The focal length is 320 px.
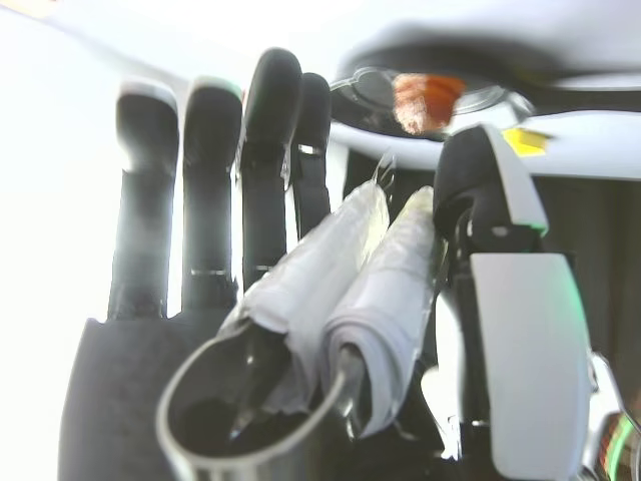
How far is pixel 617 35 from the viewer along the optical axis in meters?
0.144

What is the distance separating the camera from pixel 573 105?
0.196 m

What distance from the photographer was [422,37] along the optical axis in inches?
6.91

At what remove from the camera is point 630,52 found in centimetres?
15.5

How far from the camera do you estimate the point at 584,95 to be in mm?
192

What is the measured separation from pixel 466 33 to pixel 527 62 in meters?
0.048

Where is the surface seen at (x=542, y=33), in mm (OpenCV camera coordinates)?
(113, -115, 154)

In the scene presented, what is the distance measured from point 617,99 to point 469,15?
116mm

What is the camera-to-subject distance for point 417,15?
158 mm

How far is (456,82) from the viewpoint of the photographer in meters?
0.195

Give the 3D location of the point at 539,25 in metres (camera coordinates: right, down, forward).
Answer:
(0.107, -0.115, 0.148)

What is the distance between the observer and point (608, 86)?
0.629 ft

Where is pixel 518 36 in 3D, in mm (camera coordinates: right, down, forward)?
(104, -117, 160)

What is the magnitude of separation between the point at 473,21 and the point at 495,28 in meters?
0.013

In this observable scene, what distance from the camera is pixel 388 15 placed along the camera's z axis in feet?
0.530

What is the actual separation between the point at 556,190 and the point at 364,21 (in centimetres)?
55.2
